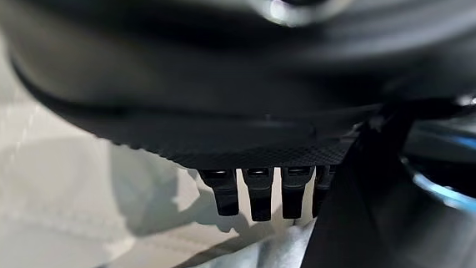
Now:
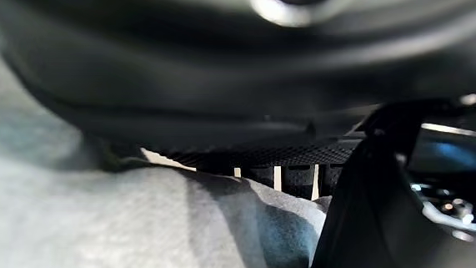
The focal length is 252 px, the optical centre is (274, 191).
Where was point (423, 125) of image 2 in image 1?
moved
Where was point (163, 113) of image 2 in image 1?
on the gripper
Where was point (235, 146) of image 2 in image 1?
on the gripper
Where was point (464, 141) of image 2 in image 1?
moved
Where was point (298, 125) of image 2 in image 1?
on the gripper
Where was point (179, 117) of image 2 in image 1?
on the gripper
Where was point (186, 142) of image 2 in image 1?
on the gripper
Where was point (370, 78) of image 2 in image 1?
on the gripper
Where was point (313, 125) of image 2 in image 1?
on the gripper
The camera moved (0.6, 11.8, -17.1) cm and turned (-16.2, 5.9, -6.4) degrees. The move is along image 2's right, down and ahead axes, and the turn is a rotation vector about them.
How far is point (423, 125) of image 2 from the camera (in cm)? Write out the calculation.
In image 1: it moved, so can't triangulate
Depth by eye ≈ 6.0 cm
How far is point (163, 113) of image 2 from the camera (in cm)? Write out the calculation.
In image 1: it moves with the camera, so can't triangulate
Depth by eye ≈ 6.1 cm
